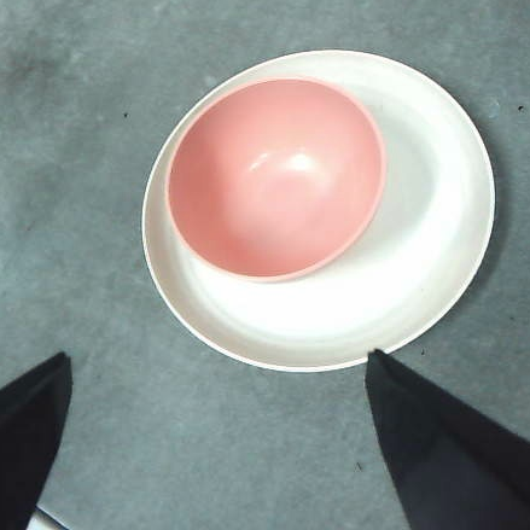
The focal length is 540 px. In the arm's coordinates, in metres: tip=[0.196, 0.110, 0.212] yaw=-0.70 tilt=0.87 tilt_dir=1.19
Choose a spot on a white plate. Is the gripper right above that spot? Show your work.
White plate: pixel (392, 285)
Spot straight below the gripper: (343, 444)
Gap right in the picture ≈ 0.036 m
Gap up in the picture ≈ 0.081 m
Picture right, in the arm's axes = (cos(yaw), sin(yaw)) = (cos(-0.70), sin(-0.70)) = (0.765, -0.644)
Picture up, in the arm's axes = (-sin(yaw), cos(yaw)) = (0.644, 0.765)
Move = gap right × picture right + gap up × picture up = 0.036 × (0.765, -0.644) + 0.081 × (0.644, 0.765) = (0.080, 0.039) m
New position = tip + move = (0.196, 0.110) + (0.080, 0.039) = (0.276, 0.149) m
Distance to move = √(0.080² + 0.039²) = 0.089 m
Lined up (within 0.02 m)? 0.089 ≥ 0.02, so no
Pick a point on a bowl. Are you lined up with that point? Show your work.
Bowl: pixel (277, 170)
Spot straight below the gripper: (343, 444)
Gap right in the picture ≈ -0.026 m
Gap up in the picture ≈ 0.166 m
Picture right, in the arm's axes = (cos(yaw), sin(yaw)) = (cos(-0.70), sin(-0.70)) = (0.765, -0.644)
Picture up, in the arm's axes = (-sin(yaw), cos(yaw)) = (0.644, 0.765)
Move = gap right × picture right + gap up × picture up = -0.026 × (0.765, -0.644) + 0.166 × (0.644, 0.765) = (0.087, 0.144) m
New position = tip + move = (0.196, 0.110) + (0.087, 0.144) = (0.283, 0.254) m
Distance to move = √(0.087² + 0.144²) = 0.168 m
Lined up (within 0.02 m)? 0.168 ≥ 0.02, so no
